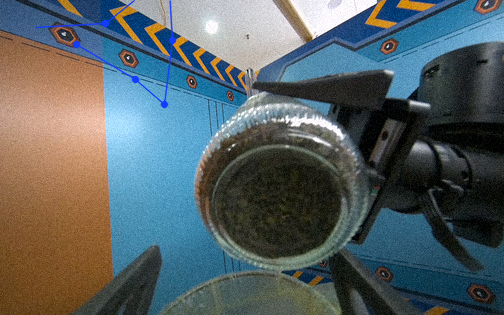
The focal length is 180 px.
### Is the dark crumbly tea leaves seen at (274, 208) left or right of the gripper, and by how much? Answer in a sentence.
The lateral shift required before the jaws line up with the dark crumbly tea leaves seen at (274, 208) is 0.012 metres to the right.

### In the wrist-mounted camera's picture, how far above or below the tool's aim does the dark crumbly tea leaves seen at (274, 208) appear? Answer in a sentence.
To line the gripper up with the dark crumbly tea leaves seen at (274, 208) in its own frame, it must move 0.032 metres up.

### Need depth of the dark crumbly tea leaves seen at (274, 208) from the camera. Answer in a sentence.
Measured from the camera, the dark crumbly tea leaves seen at (274, 208) is 0.079 metres away.

